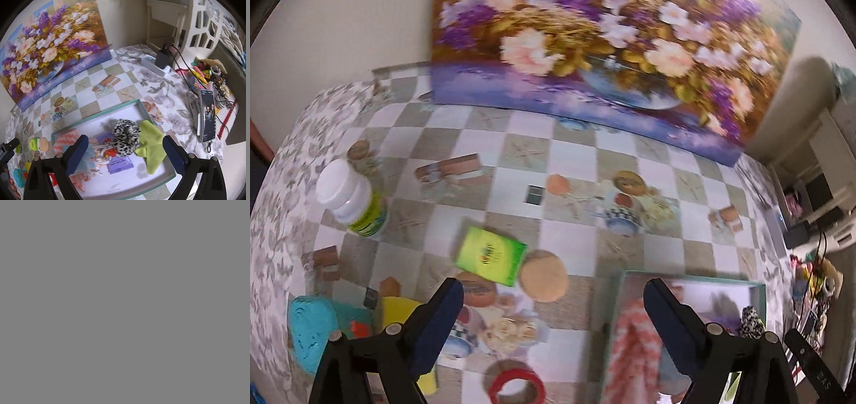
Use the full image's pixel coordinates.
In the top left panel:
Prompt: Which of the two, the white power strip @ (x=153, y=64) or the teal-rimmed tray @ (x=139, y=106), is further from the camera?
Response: Farther: the white power strip

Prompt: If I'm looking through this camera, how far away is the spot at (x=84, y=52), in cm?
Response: Maybe 31 centimeters.

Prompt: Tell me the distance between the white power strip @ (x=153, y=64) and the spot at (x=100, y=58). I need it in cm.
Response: My estimate is 22 centimeters.

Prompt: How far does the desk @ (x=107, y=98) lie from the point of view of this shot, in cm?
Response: Depth: 29 centimeters.

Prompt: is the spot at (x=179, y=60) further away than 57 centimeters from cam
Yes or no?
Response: no

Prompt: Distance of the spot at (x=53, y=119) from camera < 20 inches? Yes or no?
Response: yes

